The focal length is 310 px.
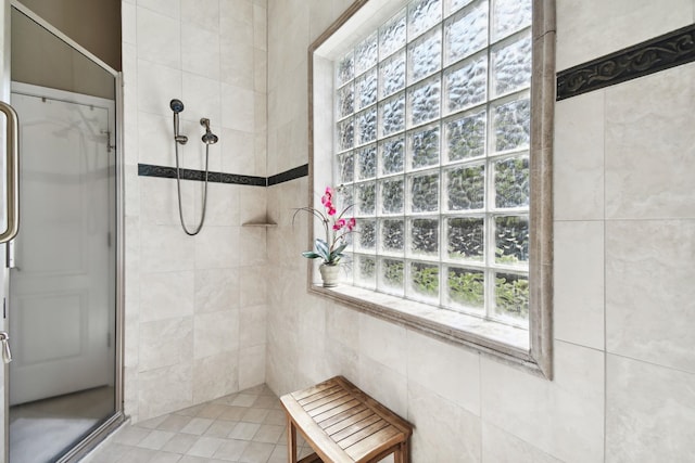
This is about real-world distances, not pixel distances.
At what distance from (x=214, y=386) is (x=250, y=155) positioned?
1.63 metres

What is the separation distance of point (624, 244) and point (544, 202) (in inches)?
7.2

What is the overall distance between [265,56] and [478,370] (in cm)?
240

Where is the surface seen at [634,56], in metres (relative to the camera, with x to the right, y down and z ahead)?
(0.61, -0.37, 0.65)

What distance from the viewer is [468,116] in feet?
3.67

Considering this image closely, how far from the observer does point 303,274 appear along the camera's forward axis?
1.85 meters

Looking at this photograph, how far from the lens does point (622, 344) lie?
2.19 feet

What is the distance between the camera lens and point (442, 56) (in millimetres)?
1215

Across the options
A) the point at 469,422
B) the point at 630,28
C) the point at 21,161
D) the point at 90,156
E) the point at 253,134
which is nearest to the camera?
the point at 630,28

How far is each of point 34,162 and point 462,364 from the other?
193 cm

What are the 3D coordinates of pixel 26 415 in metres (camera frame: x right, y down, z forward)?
(-1.36, 0.78, 1.31)

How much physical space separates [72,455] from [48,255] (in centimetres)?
98

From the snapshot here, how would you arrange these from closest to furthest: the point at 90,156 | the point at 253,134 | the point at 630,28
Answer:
1. the point at 630,28
2. the point at 90,156
3. the point at 253,134

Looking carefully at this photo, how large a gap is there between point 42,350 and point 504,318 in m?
1.94

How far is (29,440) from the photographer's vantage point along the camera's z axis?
1.33 metres

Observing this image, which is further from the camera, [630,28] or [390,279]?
[390,279]

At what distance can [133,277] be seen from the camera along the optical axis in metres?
1.83

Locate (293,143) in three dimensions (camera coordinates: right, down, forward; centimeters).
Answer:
(-34, -56, 196)

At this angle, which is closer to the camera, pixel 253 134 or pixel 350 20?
pixel 350 20

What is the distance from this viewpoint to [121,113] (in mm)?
1793

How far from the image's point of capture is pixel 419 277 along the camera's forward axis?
51.6 inches

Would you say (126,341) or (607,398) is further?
(126,341)

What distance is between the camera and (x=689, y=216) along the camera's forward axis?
593 mm
